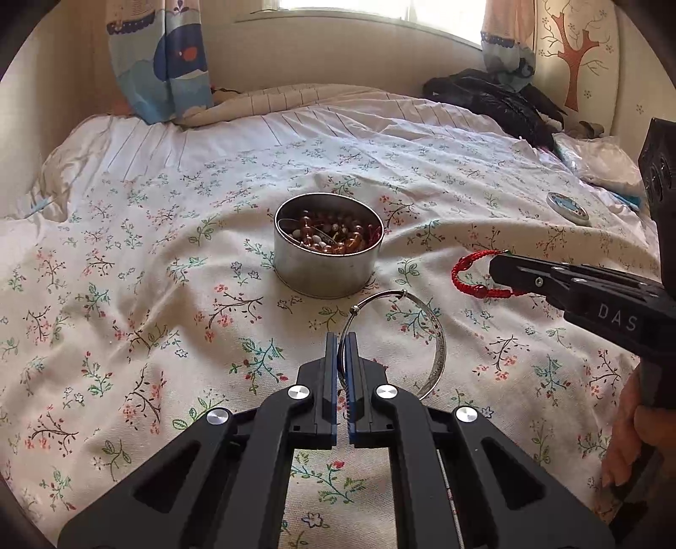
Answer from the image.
foreground pick, the bed @ [211, 210] vs the black garment @ [485, 101] = bed
the striped quilt @ [295, 97] z-depth (centimeters) = 71
the point at [251, 173] distance from viewpoint (centimeters) = 39
farther from lens, the point at [344, 190] or the point at [189, 455] = point at [344, 190]
the point at [522, 134] camera range (centimeters) = 65
farther of the point at [494, 355] and the point at [327, 403] = point at [494, 355]
distance between the striped quilt @ [295, 97] and the black garment @ [485, 101] (centimeters) = 68
